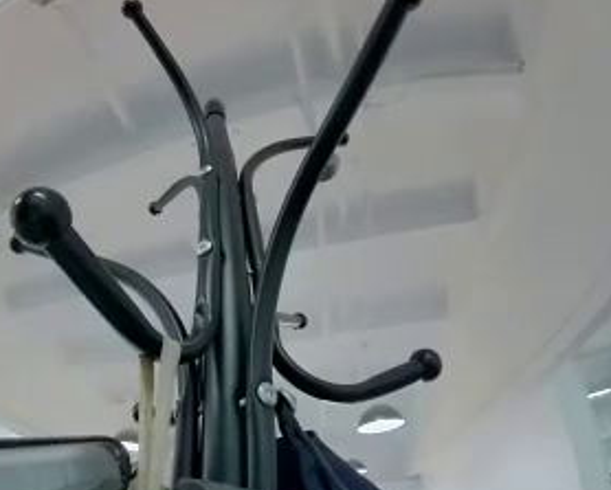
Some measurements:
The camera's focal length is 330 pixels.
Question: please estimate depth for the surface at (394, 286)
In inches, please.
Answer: Approx. 152.2in.

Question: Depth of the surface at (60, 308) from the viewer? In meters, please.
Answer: Approx. 3.120m.

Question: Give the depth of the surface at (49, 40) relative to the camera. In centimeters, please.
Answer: Approx. 159.3cm.

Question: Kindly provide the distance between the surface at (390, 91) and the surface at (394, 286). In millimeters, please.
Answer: Approx. 2109mm.

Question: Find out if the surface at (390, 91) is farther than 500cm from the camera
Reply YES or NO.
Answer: NO.

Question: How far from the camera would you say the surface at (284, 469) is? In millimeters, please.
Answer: Approx. 142mm.

